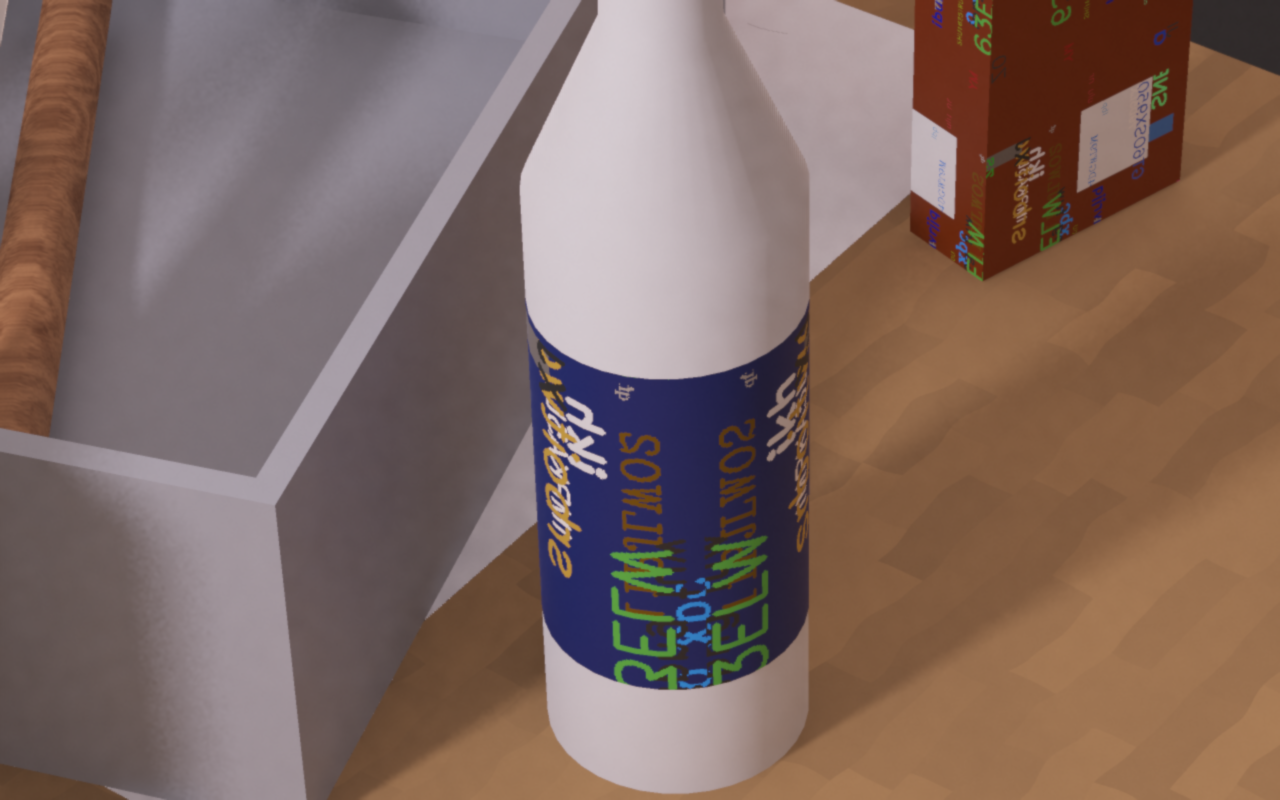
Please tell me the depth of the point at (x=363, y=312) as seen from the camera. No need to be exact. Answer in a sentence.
Its depth is about 112 centimeters.
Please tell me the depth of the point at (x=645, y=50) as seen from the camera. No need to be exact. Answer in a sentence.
Its depth is about 100 centimeters.
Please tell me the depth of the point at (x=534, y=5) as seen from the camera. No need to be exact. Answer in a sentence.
Its depth is about 142 centimeters.
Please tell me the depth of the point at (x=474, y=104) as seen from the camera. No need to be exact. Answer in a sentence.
Its depth is about 140 centimeters.
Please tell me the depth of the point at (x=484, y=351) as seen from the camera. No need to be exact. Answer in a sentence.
Its depth is about 121 centimeters.
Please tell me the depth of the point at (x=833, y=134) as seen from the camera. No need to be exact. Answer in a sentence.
Its depth is about 139 centimeters.
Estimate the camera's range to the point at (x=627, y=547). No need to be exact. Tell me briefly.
Maybe 108 centimeters.
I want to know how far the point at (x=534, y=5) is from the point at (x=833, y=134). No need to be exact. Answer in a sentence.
The distance is about 12 centimeters.
